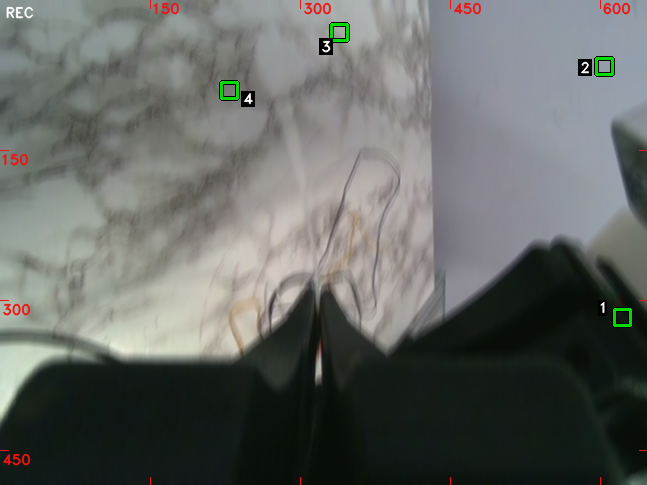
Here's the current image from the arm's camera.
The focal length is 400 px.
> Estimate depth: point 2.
22.2 inches
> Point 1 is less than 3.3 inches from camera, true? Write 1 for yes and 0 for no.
0
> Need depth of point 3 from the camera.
14.2 inches
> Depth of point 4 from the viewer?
9.7 inches
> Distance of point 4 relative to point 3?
6.5 inches
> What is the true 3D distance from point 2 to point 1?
24.2 inches
